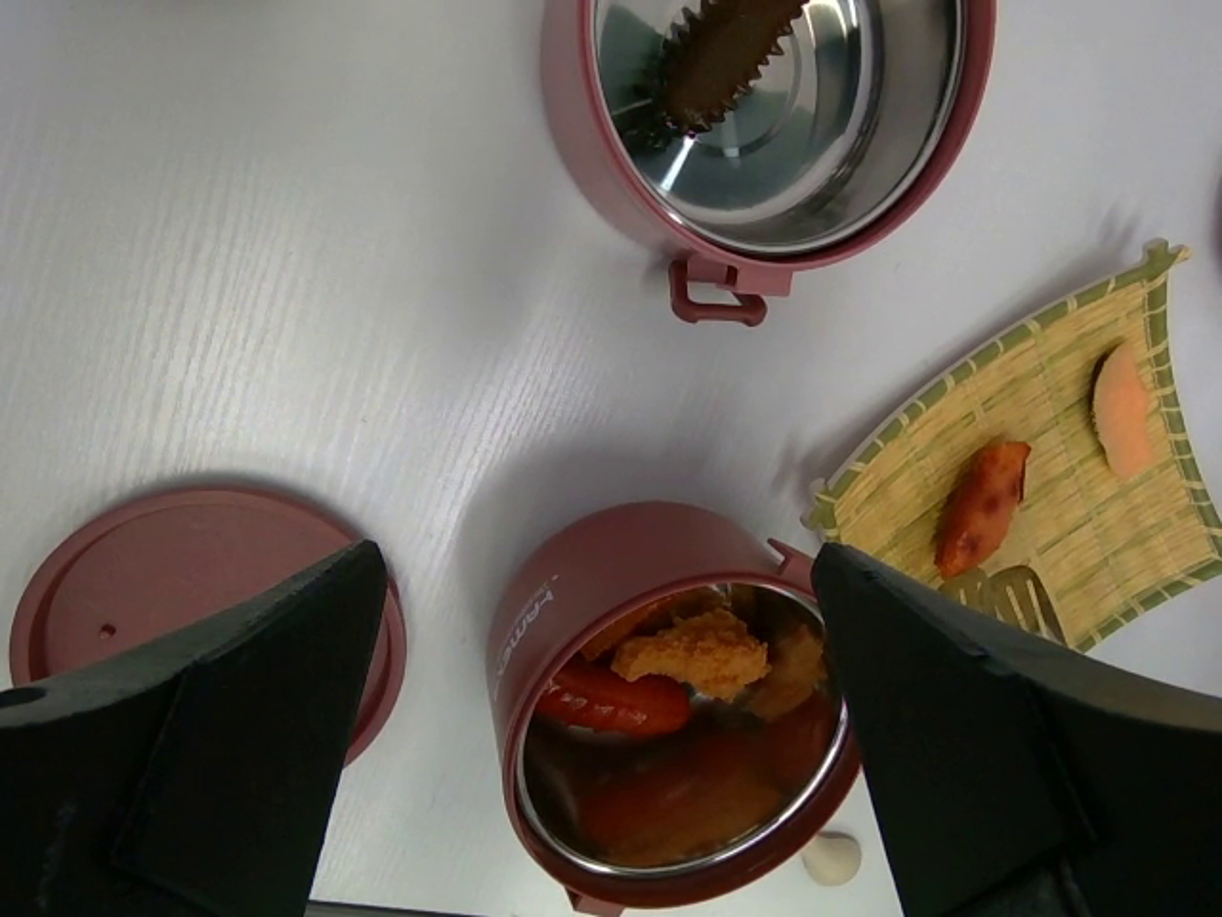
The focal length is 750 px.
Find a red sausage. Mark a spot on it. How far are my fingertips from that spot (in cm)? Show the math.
Where the fingertips would meet: pixel (604, 562), depth ≈ 14.9 cm
Red sausage: pixel (587, 696), depth ≈ 32.8 cm
Forward = object depth - fingertip depth = 32.8 - 14.9 = 17.9 cm
Right of the fingertips ≈ -1.0 cm
Down from the fingertips ≈ 8.2 cm
Total distance = √(forward² + right² + down²) = √(17.9² + (-1.0)² + 8.2²) = 19.7 cm
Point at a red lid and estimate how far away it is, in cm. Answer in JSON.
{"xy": [163, 562], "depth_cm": 28.8}
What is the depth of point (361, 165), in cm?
26.9
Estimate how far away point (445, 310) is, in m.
0.292
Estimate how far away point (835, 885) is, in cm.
45.0
